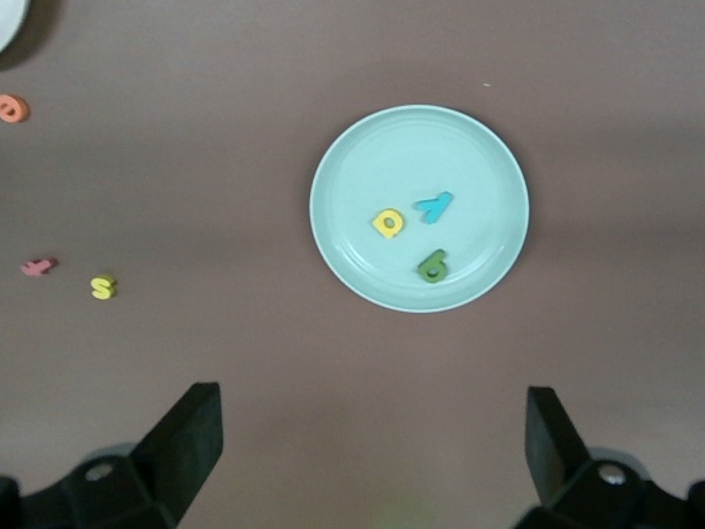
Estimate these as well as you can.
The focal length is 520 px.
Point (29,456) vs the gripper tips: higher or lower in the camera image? Lower
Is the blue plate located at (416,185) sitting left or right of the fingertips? Right
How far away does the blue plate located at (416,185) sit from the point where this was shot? 48.4 centimeters
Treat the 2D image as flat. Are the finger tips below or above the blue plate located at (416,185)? Below
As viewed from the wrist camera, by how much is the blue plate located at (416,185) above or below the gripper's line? Up by 4.4 centimeters
